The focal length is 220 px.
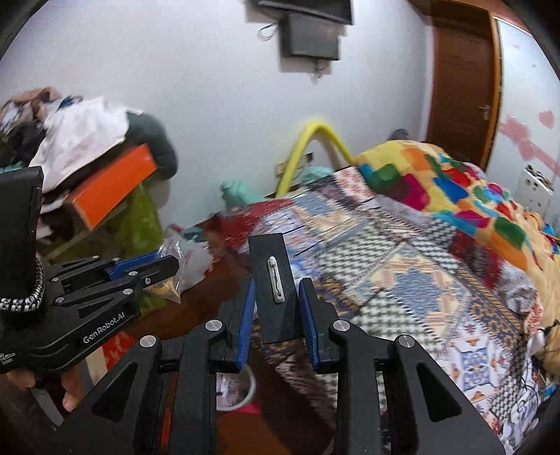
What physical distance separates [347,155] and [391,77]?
1.026 metres

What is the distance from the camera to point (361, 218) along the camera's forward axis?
0.555 meters

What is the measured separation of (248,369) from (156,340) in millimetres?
592

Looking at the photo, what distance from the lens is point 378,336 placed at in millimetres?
326

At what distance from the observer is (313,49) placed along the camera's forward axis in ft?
2.901

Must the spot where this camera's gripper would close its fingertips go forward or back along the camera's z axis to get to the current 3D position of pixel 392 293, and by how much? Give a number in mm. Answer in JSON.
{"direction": "forward", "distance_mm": 262}

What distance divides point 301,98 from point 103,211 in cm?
121.8

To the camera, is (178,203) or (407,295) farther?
(178,203)

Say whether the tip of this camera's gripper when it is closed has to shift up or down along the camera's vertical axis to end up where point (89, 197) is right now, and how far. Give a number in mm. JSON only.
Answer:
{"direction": "up", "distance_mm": 115}

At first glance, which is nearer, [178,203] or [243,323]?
[243,323]

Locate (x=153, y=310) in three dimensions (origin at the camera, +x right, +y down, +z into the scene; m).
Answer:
(-0.569, 0.373, 0.861)

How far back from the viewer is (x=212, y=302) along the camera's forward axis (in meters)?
0.925

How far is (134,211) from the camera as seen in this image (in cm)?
55.0

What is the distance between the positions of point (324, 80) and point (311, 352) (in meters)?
1.516

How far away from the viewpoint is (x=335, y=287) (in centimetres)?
42.0

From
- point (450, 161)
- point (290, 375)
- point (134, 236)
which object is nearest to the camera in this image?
point (290, 375)

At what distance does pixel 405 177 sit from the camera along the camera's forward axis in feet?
2.247

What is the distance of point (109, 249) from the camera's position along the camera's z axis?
55.7cm

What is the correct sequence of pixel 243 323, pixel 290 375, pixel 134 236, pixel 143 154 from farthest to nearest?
1. pixel 134 236
2. pixel 143 154
3. pixel 290 375
4. pixel 243 323

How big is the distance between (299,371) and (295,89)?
134.3 centimetres

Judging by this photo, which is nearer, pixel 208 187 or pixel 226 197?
pixel 226 197

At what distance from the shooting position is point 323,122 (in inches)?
50.86

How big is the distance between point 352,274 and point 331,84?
133.6cm

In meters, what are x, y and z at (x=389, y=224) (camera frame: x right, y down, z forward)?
(0.332, -0.020, 0.560)

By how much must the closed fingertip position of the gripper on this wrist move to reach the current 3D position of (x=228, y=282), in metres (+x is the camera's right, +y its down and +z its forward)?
(-0.219, 0.209, 0.882)

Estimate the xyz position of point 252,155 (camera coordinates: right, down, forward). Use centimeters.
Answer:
(-12.5, -44.2, 120.0)

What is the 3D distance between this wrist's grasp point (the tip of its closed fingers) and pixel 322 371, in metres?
0.068
